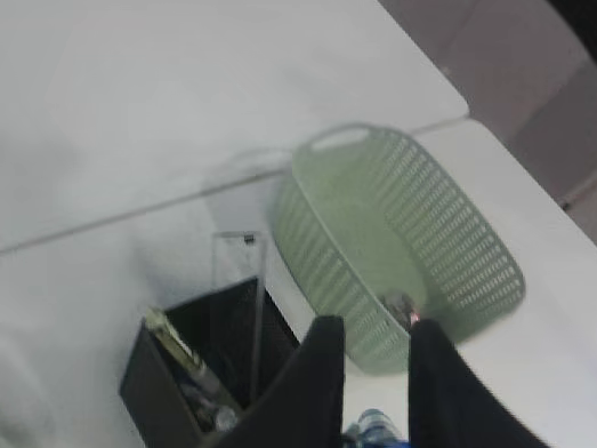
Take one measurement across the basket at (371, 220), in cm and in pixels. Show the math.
Real size ≈ 17.1 cm
Edges: (305, 295), (461, 191)
Size in pixels = √((461 − 305)² + (295 − 191)²) = 187 px
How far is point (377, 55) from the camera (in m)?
0.77
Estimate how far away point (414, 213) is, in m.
0.55
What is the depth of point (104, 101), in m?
0.52
